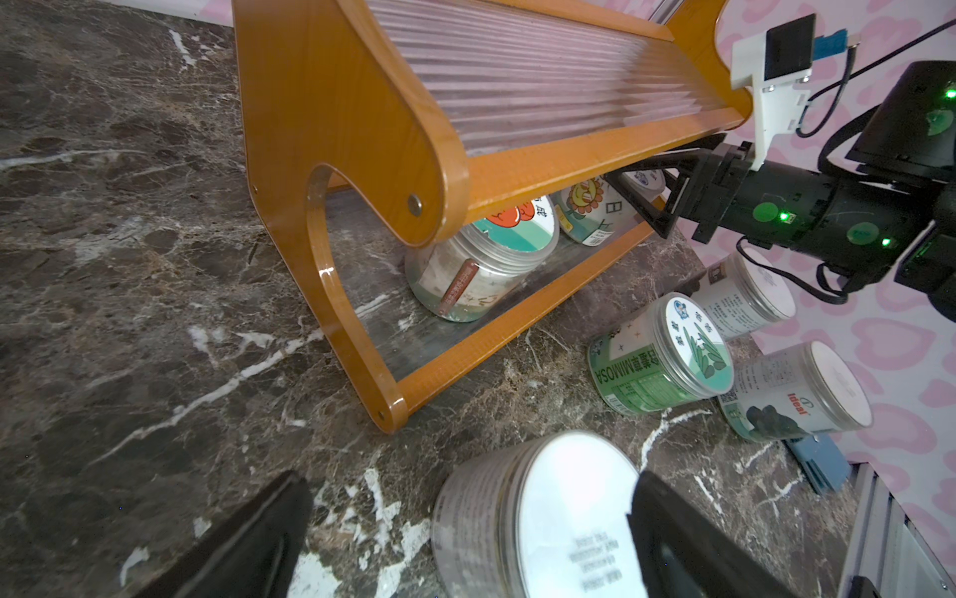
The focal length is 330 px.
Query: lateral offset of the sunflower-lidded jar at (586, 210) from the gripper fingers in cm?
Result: right: 12.6 centimetres
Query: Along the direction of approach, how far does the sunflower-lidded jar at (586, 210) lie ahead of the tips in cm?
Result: 29.3 centimetres
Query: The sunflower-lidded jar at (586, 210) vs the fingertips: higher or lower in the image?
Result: higher
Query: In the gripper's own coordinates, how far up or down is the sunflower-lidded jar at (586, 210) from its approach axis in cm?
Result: up: 0.6 centimetres
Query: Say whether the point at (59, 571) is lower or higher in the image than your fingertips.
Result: lower
